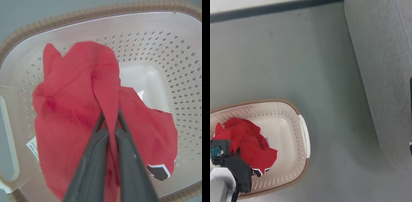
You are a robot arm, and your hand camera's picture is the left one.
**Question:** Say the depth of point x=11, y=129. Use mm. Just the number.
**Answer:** 166

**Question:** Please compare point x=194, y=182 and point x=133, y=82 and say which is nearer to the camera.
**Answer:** point x=194, y=182

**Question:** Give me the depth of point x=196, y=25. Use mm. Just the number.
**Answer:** 185

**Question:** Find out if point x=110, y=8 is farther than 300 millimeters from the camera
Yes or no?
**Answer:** No.

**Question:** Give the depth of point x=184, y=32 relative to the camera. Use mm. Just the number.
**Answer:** 203

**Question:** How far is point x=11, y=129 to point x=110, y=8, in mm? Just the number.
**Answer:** 192

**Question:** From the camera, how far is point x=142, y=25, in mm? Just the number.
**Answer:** 209

